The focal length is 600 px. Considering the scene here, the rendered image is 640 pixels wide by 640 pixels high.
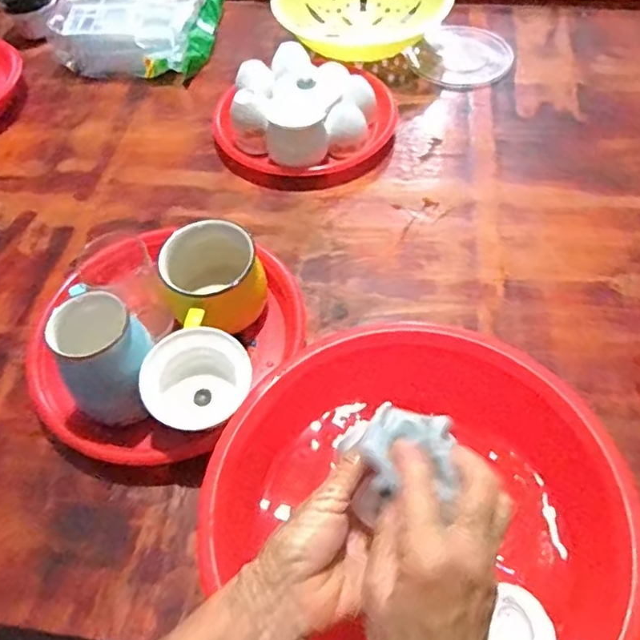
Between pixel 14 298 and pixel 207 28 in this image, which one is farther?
pixel 207 28

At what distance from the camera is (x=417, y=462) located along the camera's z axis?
1.107 feet

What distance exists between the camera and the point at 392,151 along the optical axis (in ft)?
2.38

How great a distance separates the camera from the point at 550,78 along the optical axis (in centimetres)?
78.7

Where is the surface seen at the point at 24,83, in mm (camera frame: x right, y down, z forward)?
(-415, -332, 810)

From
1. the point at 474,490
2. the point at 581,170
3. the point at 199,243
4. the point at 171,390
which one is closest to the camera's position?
the point at 474,490

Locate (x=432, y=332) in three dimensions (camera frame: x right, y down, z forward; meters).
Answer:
(0.087, 0.009, 0.466)

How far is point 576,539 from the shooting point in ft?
1.37

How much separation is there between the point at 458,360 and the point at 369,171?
1.075 ft

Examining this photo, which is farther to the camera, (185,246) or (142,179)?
(142,179)

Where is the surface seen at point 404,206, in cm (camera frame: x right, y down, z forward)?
(9.6, -13.1, 67.7)

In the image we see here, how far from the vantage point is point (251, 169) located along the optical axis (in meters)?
0.72

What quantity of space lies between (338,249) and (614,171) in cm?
33.1

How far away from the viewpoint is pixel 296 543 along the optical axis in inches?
13.57

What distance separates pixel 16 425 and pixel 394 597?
15.91 inches

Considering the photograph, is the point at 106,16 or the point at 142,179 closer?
the point at 142,179

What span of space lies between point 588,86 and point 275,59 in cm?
41.0

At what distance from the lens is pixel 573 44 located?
0.82 metres

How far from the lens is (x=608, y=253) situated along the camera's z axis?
62.3cm

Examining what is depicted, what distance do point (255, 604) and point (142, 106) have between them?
27.17 inches

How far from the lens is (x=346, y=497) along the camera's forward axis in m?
0.36

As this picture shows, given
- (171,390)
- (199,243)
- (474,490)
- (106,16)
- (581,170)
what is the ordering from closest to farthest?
(474,490)
(171,390)
(199,243)
(581,170)
(106,16)

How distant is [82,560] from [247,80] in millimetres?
547
